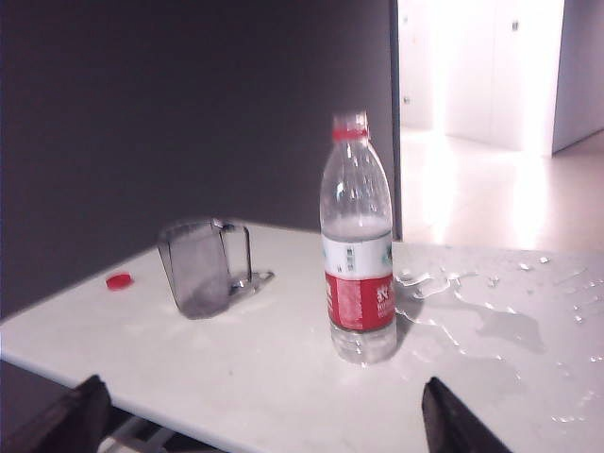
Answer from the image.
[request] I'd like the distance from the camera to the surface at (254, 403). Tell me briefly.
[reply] 373 millimetres from the camera.
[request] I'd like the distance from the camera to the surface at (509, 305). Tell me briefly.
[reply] 492 millimetres from the camera.
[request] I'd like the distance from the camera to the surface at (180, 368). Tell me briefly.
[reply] 429 millimetres from the camera.
